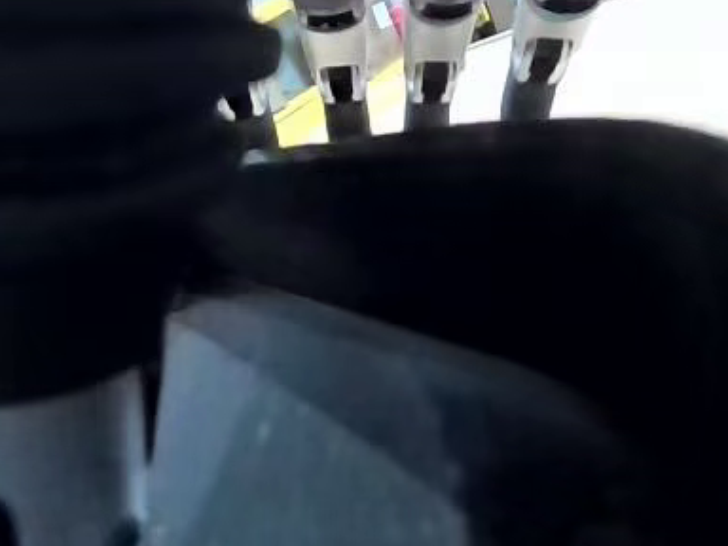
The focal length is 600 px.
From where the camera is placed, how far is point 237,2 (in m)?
0.063

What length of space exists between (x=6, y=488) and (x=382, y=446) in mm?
70

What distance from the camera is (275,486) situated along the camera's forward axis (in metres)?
0.122

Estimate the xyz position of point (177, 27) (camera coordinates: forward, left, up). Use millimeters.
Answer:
(57, 18, 24)

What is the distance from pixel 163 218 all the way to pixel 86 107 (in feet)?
0.050

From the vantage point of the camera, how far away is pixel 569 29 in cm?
12.4

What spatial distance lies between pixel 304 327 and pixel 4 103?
0.108 metres

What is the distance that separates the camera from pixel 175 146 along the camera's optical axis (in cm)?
6.4

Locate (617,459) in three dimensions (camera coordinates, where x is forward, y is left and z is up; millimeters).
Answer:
(109, -45, -33)

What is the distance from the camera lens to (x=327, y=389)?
0.450ft

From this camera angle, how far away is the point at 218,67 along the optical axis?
0.064m

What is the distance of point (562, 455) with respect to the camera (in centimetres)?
11.2

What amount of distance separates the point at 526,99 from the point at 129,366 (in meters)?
0.116

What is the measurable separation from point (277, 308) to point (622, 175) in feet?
0.306

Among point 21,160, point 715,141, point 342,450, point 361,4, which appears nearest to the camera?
point 21,160

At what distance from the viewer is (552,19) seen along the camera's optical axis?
121mm

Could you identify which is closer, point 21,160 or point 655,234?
point 21,160

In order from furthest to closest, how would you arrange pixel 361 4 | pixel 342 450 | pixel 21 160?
pixel 361 4 → pixel 342 450 → pixel 21 160

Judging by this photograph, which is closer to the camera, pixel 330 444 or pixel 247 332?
pixel 330 444

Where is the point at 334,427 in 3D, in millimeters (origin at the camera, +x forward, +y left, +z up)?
(128, 6, -33)

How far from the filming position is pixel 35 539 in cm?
7.4

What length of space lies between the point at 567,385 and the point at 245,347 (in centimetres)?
7.9

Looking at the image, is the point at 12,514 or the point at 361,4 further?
the point at 361,4
